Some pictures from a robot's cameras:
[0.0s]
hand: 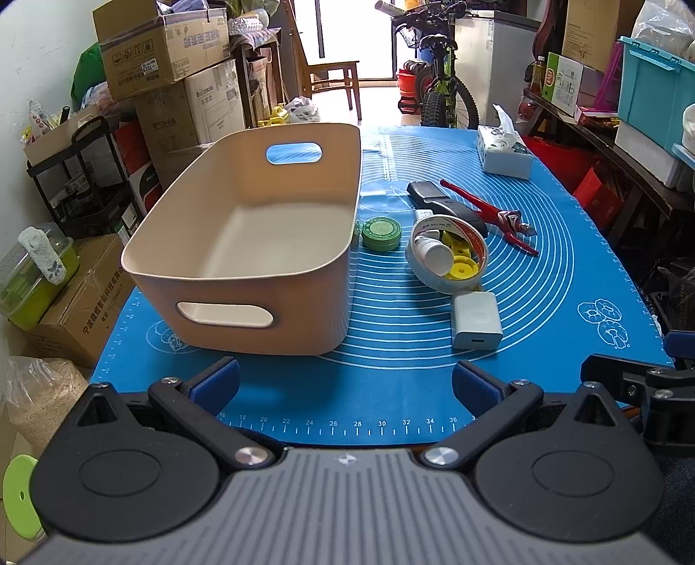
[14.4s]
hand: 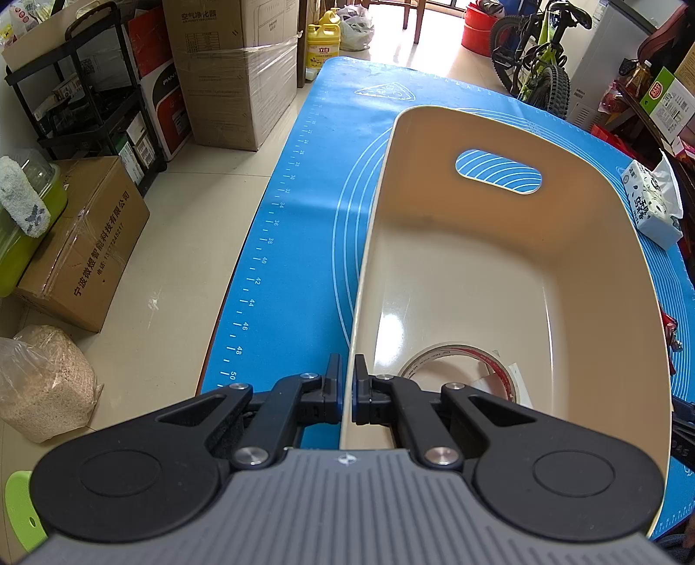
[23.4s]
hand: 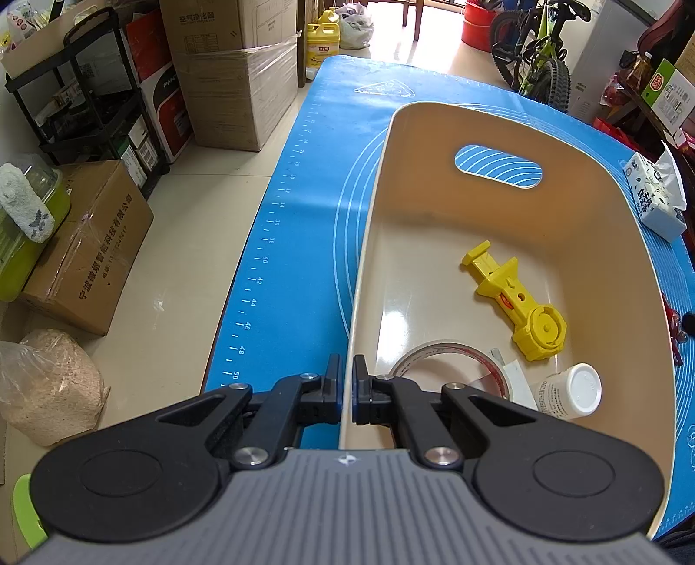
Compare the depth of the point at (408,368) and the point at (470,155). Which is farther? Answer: the point at (470,155)
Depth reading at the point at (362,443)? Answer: 19.5 centimetres
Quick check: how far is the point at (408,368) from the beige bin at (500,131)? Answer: 19.0 centimetres
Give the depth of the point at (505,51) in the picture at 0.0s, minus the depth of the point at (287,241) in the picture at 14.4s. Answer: 83.2 centimetres
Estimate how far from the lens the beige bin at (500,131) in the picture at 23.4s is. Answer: 20.8 centimetres
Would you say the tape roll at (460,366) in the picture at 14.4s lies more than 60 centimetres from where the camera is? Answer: no
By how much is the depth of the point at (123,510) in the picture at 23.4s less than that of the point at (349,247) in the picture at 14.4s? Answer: 24.4 centimetres
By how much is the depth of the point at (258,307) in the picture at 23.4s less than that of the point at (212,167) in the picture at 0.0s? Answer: 13.8 centimetres
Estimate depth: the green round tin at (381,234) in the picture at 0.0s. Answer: 38.2 centimetres
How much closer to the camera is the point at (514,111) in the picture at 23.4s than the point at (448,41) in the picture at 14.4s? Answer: 122.9 centimetres
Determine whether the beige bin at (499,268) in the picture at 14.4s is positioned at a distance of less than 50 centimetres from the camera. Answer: yes
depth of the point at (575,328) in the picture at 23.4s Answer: 23.2 centimetres
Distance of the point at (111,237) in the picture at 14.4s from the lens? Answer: 64.4 centimetres
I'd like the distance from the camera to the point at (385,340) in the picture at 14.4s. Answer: 23.9 centimetres
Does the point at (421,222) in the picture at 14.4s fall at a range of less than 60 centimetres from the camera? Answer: yes
